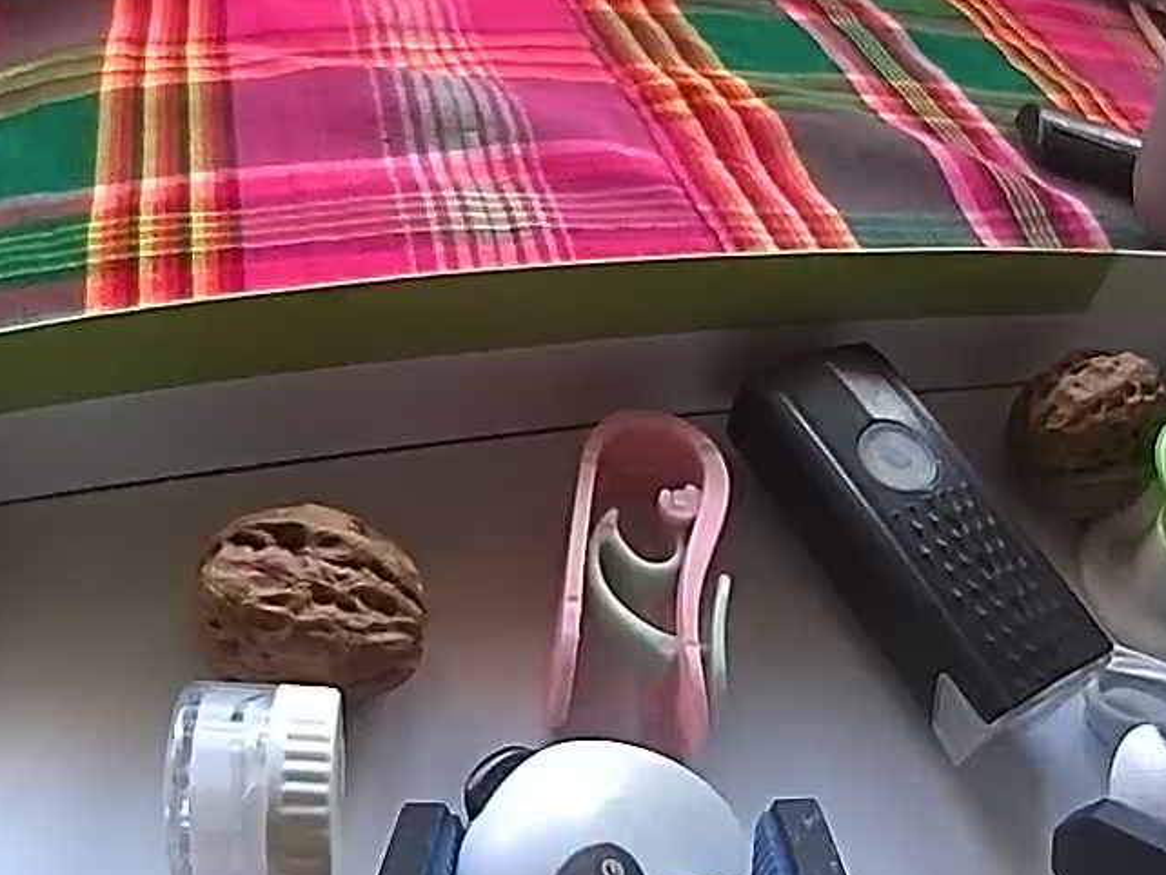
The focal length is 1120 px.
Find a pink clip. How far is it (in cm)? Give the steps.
Pixel: (651, 474)
Edge pixels: (563, 572), (727, 593)
Apparent size = sqrt((727 - 563)^2 + (593 - 572)^2) = 165 px
Physical size: about 2.3 cm
Distance from the camera = focal length * physical size / apparent size = 1120 * 2.3 / 165 = 15.6 cm
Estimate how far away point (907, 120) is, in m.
0.275
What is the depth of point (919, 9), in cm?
32.9
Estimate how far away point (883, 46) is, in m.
0.304
